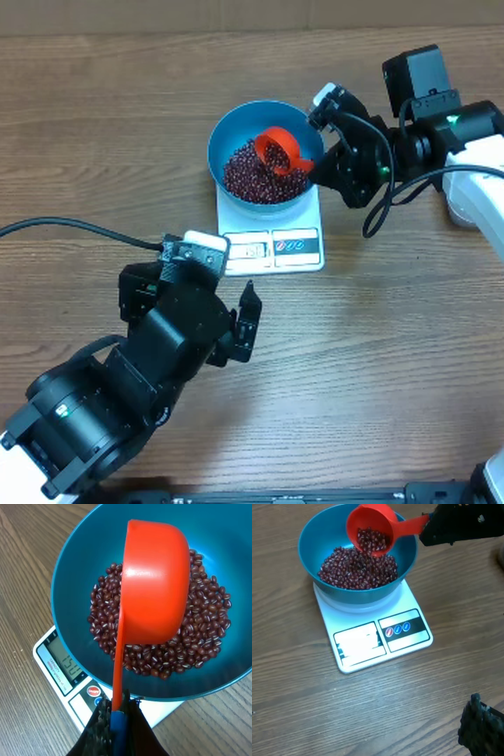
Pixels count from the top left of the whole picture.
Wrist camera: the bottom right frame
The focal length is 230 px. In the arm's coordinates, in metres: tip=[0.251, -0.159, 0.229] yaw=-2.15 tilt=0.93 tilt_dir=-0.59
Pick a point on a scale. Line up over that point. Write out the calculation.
Scale: pixel (371, 637)
Going straight down, the gripper lands at: (353, 734)
Gap right in the image ~ 0.025 m
Gap up in the image ~ 0.136 m
Image right, in the arm's axes = (cos(yaw), sin(yaw)) = (cos(-2.15), sin(-2.15)) = (-0.547, -0.837)
Image up, in the arm's axes = (-sin(yaw), cos(yaw)) = (0.837, -0.547)
Move = gap right * image right + gap up * image up = 0.025 * (-0.547, -0.837) + 0.136 * (0.837, -0.547) = (0.100, -0.095) m
New position = tip + move = (0.251, -0.159) + (0.100, -0.095) = (0.351, -0.254) m
Distance to move = sqrt(0.100**2 + (-0.095)**2) = 0.138 m
Lined up before moving (within 0.02 m)? 0.138 >= 0.02, so no
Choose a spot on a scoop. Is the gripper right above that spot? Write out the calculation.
Scoop: pixel (373, 526)
Going straight down, the gripper lands at: (353, 734)
Gap right in the image ~ 0.019 m
Gap up in the image ~ 0.225 m
Image right, in the arm's axes = (cos(yaw), sin(yaw)) = (cos(-2.15), sin(-2.15)) = (-0.547, -0.837)
Image up, in the arm's axes = (-sin(yaw), cos(yaw)) = (0.837, -0.547)
Move = gap right * image right + gap up * image up = 0.019 * (-0.547, -0.837) + 0.225 * (0.837, -0.547) = (0.178, -0.139) m
New position = tip + move = (0.251, -0.159) + (0.178, -0.139) = (0.429, -0.298) m
Distance to move = sqrt(0.178**2 + (-0.139)**2) = 0.226 m
Lined up (within 0.02 m)? 0.226 >= 0.02, so no
